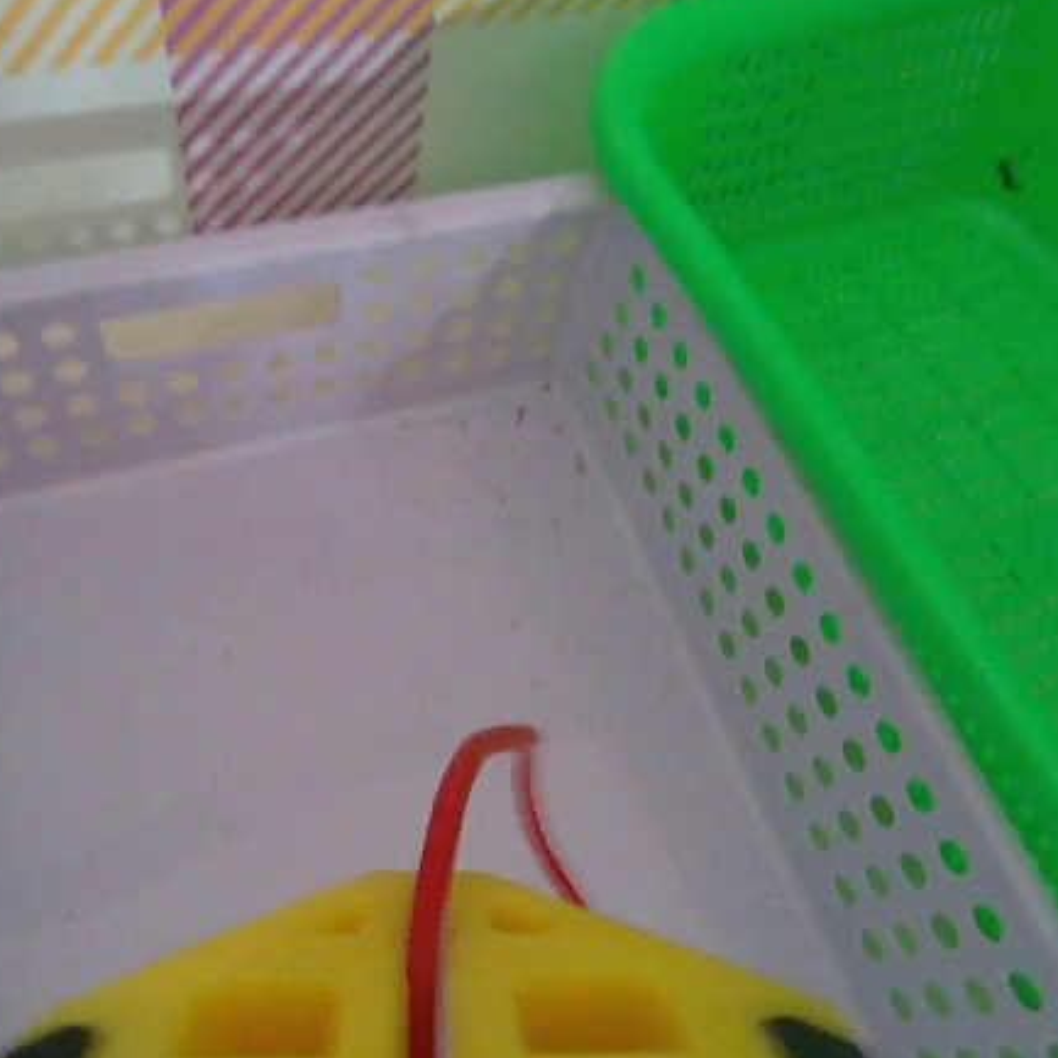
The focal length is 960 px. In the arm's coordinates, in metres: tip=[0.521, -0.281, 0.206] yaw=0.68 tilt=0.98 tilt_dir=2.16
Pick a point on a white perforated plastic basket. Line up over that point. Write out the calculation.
White perforated plastic basket: at (130, 570)
Going straight down, the gripper lands at: (336, 1036)
Offset right in the image ≈ -0.069 m
Offset up in the image ≈ 0.130 m
Image right, in the arm's axes = (cos(yaw), sin(yaw)) = (cos(0.68), sin(0.68)) = (0.778, 0.629)
Image up, in the arm's axes = (-sin(yaw), cos(yaw)) = (-0.629, 0.778)
Move = offset right × image right + offset up × image up = -0.069 × (0.778, 0.629) + 0.130 × (-0.629, 0.778) = (-0.135, 0.058) m
Target = tip + move = (0.521, -0.281) + (-0.135, 0.058) = (0.386, -0.223) m
Distance to move = √((-0.135)² + 0.058²) = 0.147 m
Already lined up (within 0.02 m)? 0.147 ≥ 0.02, so no
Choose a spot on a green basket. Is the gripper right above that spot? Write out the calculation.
Green basket: at (924, 191)
Going straight down, the gripper lands at: (336, 1036)
Offset right in the image ≈ 0.232 m
Offset up in the image ≈ 0.312 m
Image right, in the arm's axes = (cos(yaw), sin(yaw)) = (cos(0.68), sin(0.68)) = (0.778, 0.629)
Image up, in the arm's axes = (-sin(yaw), cos(yaw)) = (-0.629, 0.778)
Move = offset right × image right + offset up × image up = 0.232 × (0.778, 0.629) + 0.312 × (-0.629, 0.778) = (-0.016, 0.389) m
Target = tip + move = (0.521, -0.281) + (-0.016, 0.389) = (0.505, 0.108) m
Distance to move = √((-0.016)² + 0.389²) = 0.389 m
Lined up (within 0.02 m)? 0.389 ≥ 0.02, so no
